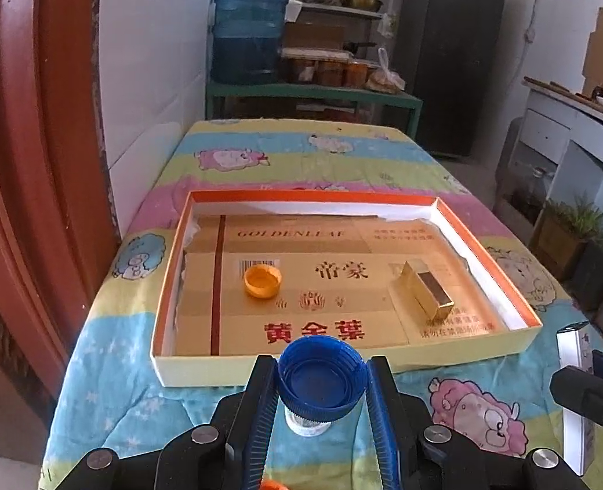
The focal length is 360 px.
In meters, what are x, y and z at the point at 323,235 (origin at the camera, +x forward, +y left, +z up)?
(0.380, -0.023, 0.010)

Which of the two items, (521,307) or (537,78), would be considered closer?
(521,307)

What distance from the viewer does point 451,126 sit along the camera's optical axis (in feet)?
7.419

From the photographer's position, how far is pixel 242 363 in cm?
20.7

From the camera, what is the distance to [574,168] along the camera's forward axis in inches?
47.51

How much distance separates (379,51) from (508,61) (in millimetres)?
1487

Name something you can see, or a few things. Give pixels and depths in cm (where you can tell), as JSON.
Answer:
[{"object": "water jug", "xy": [246, 31]}, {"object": "orange cap", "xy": [261, 279], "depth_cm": 29.6}, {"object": "gold bar-shaped box", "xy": [427, 291], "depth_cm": 29.2}, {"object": "fridge", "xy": [454, 56], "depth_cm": 197.0}, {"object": "shallow orange-rimmed box", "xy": [331, 293], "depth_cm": 30.1}]

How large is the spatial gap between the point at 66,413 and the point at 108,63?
1.020 feet

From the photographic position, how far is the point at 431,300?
0.286 metres

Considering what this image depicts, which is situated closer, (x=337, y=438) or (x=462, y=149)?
(x=337, y=438)

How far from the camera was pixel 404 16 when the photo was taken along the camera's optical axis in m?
2.026

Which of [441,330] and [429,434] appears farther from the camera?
[441,330]

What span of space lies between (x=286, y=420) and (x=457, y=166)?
2416mm

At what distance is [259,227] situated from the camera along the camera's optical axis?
0.383 m

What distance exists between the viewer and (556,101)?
3.838 feet

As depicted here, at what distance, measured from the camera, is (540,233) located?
1338 millimetres

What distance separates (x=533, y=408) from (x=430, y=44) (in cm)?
230.6

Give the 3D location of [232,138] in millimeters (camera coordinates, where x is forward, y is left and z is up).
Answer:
(663, 135, 206)
